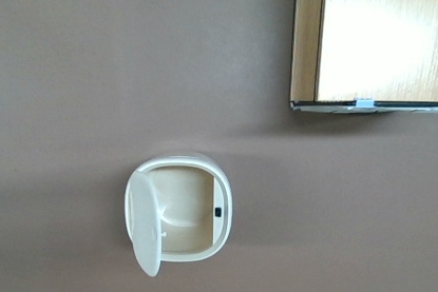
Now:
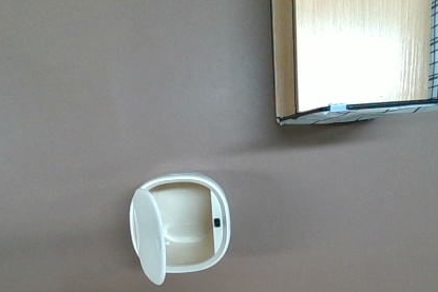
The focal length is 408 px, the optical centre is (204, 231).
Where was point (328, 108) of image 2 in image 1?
[354, 102]
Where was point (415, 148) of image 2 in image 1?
[434, 146]
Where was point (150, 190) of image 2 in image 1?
[149, 171]
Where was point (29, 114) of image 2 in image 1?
[22, 74]
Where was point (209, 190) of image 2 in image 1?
[212, 176]
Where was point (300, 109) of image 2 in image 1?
[319, 97]
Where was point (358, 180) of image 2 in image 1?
[370, 176]
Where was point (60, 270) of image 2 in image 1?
[48, 244]
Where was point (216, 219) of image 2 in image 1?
[218, 209]
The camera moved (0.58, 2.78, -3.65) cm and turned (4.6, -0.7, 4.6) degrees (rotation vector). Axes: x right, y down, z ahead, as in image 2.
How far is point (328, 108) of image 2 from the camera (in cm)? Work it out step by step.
In image 1: (354, 102)
Lens distortion: small
Without the rotation = (354, 102) rotated by (-4.6, 0.7, -4.6) degrees = (347, 125)
Parallax in x = 347 - 328 = 19 px
Pixels from centre = 347 - 204 = 143 px
Depth = (focal length * move right - pixels from centre * move ahead) / parallax = (408 * 0.58 - 143 * (-3.65)) / 19 = (236.64 - (-521.95)) / 19 = 758.59 / 19 = 39.9 cm
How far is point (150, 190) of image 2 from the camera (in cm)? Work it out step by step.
In image 1: (149, 171)
Lens distortion: small
Without the rotation = (149, 171) rotated by (-4.6, 0.7, -4.6) degrees = (151, 209)
Parallax in y = 209 - 190 = 19 px
Pixels from centre = 209 - 231 = -22 px
Depth = (focal length * move down - pixels from centre * move ahead) / parallax = (408 * 2.78 - (-22) * (-3.65)) / 19 = (1134.24 - 80.3) / 19 = 1053.94 / 19 = 55.5 cm
